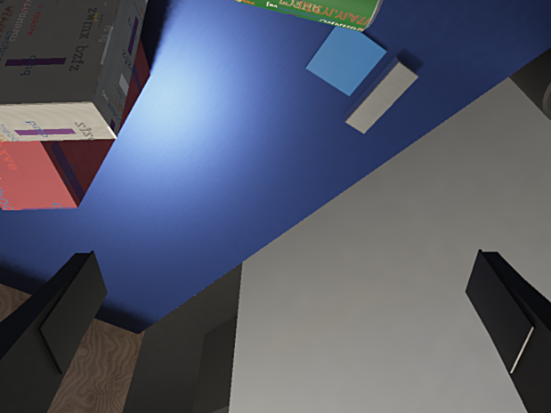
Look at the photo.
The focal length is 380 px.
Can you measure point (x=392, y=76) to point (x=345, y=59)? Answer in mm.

53 mm

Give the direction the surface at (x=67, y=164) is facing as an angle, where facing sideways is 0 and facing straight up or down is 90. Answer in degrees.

0°

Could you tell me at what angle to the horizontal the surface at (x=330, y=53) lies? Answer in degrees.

0°

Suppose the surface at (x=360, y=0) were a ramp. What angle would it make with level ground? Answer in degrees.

3°

